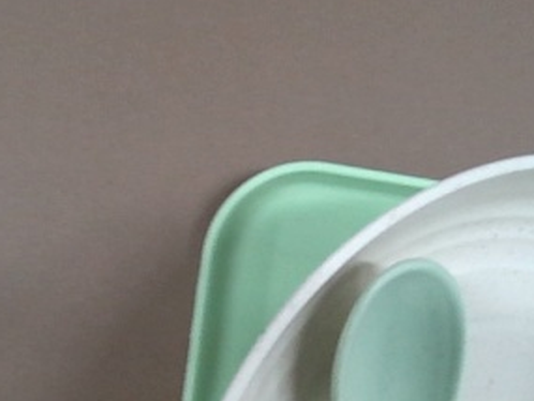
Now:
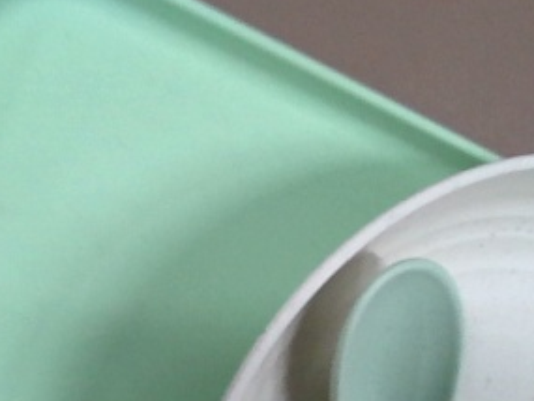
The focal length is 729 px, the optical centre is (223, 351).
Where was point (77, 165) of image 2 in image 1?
hidden
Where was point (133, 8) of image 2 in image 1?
[345, 190]
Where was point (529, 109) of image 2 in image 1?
out of view
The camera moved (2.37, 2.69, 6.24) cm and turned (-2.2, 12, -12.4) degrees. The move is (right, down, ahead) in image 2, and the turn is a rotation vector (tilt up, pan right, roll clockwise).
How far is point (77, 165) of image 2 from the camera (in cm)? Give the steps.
Same point in image 1: hidden, so can't triangulate
Depth ≈ 18.2 cm
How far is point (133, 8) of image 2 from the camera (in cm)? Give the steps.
Same point in image 1: (345, 190)
Lens distortion: small
Without the rotation = (345, 190) rotated by (2.2, -12, 12.4) degrees = (227, 177)
Parallax in y = 177 - 8 = 169 px
Pixels from centre = 177 - 351 = -174 px
Depth = (focal length · move down - pixels from centre · move ahead) / parallax = (729 · 2.69 - (-174) · 6.24) / 169 = (1961.01 - (-1085.76)) / 169 = 3046.77 / 169 = 18.0 cm
